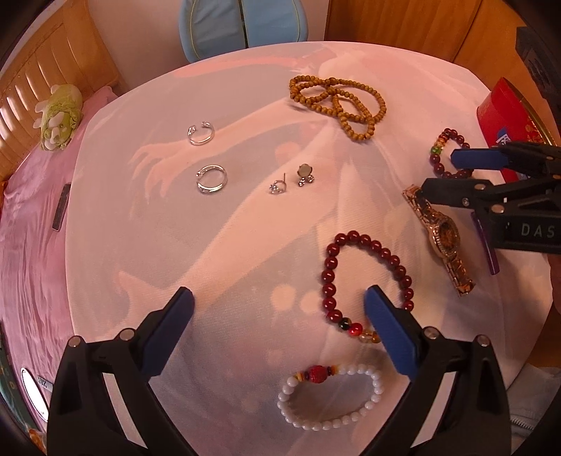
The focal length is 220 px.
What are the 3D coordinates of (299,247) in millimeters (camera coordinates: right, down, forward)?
(12, 10, 122)

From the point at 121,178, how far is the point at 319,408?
21.8 cm

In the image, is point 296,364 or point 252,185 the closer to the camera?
point 296,364

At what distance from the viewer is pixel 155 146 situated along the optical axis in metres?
0.15

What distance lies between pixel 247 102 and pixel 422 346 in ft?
0.66

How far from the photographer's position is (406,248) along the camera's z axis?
12.1 centimetres

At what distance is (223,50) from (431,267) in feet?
2.67

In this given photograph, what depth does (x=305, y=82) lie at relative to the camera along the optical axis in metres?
0.17

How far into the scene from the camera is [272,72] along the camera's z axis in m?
0.17

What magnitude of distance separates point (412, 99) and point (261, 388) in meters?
0.29

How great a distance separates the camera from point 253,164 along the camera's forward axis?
0.14 m

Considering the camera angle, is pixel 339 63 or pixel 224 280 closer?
pixel 224 280

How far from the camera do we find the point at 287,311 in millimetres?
111

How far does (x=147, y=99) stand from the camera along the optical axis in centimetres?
17.0

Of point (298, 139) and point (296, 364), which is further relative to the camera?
point (298, 139)

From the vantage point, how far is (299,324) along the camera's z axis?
0.356 ft

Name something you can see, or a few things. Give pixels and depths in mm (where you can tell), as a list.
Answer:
- dark red bead bracelet [365,281]
- red tin [505,112]
- gold watch [444,239]: 113 mm
- white printed tablecloth [217,242]: 123 mm
- white bead bracelet [330,396]
- looped wooden bead necklace [338,102]

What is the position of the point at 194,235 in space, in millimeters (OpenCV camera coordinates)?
(-51, 3, 124)
